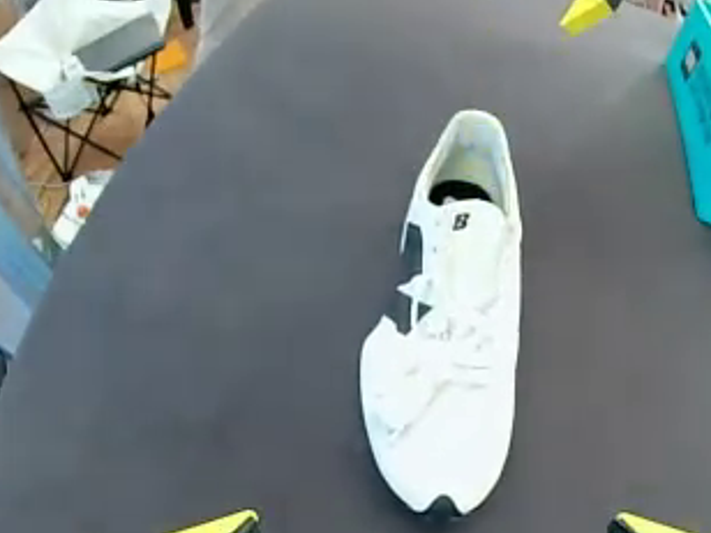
Of the shoe near (x=451, y=321) and the spot at pixel (x=661, y=340), the shallower in depth is the shoe near (x=451, y=321).
Of the pair the spot at pixel (x=695, y=174) and the spot at pixel (x=49, y=529), the one farther out is the spot at pixel (x=695, y=174).
The distance from the camera to the spot at pixel (x=642, y=160) comes out to 49 cm.
From the viewpoint of this photo, the spot at pixel (x=349, y=236) is 43 cm away.
In this photo, of the spot at pixel (x=418, y=529) and the spot at pixel (x=81, y=333), the more distant one is the spot at pixel (x=81, y=333).
The direct distance between the spot at pixel (x=695, y=174) and the shoe near (x=451, y=321) works out to 40 cm.
